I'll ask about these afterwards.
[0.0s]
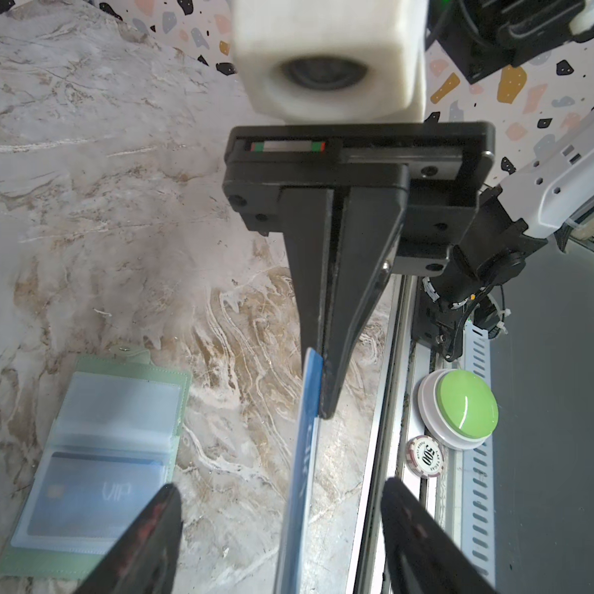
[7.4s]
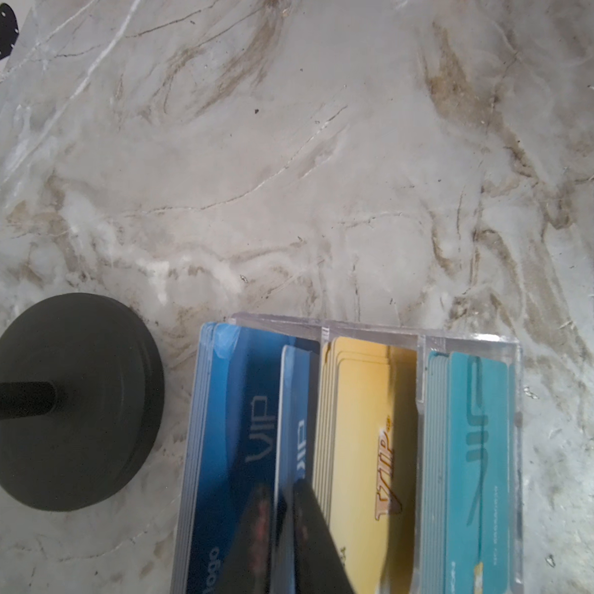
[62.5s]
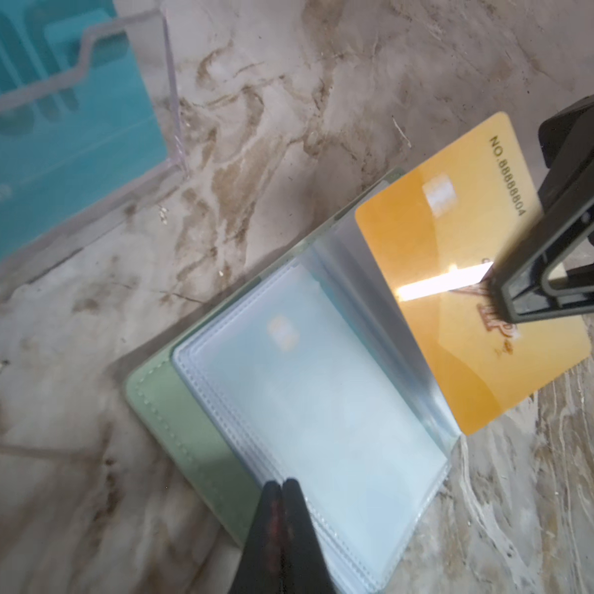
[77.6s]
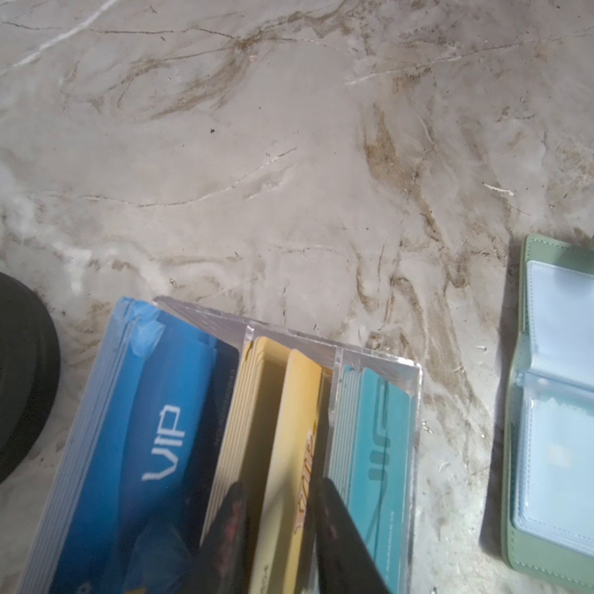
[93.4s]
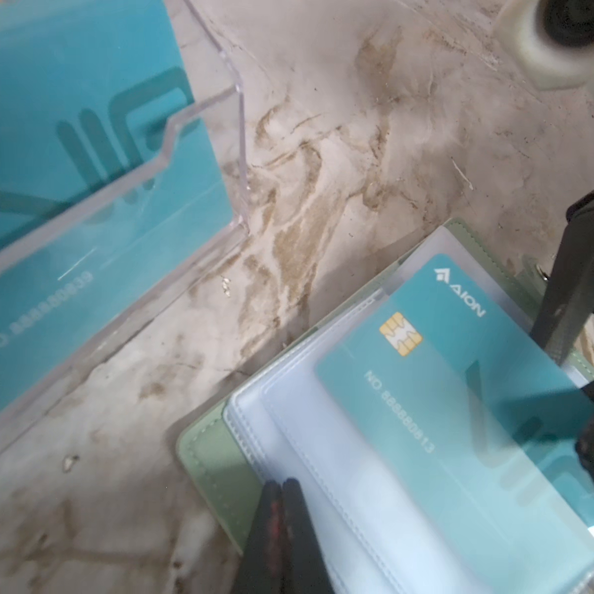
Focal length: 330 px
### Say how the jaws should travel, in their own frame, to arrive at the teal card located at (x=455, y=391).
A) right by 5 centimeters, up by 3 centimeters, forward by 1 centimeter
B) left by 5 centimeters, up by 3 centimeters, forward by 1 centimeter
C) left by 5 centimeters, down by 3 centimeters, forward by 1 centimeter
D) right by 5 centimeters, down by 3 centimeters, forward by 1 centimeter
A)

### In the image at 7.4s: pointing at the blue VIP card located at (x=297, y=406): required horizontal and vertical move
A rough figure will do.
right by 1 centimeter, up by 1 centimeter

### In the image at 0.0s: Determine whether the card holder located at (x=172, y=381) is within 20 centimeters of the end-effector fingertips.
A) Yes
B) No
B)

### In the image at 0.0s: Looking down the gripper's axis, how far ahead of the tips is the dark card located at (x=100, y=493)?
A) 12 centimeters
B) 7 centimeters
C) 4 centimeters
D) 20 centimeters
A)

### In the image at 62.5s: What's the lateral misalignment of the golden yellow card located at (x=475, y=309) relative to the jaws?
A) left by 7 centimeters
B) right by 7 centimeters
B)

